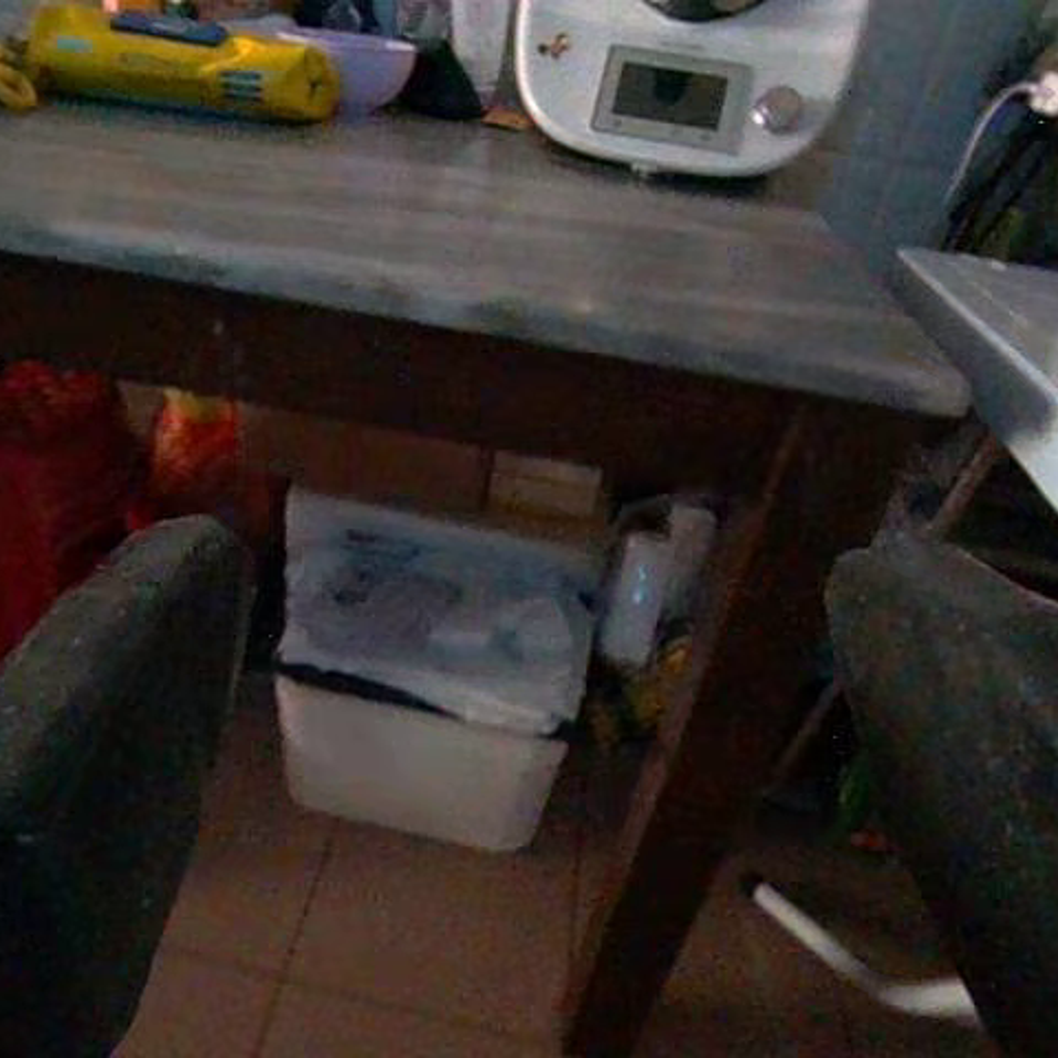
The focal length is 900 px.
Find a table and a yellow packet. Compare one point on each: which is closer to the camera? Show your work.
Table: at (404, 221), depth ≈ 54.5 cm
Yellow packet: at (175, 62), depth ≈ 72.3 cm
Depths: 54.5 < 72.3
Closer: table
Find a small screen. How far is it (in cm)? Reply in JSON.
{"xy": [693, 82], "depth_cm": 72.9}
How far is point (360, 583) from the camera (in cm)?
96.2
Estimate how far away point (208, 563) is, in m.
0.089
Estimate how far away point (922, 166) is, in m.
0.933
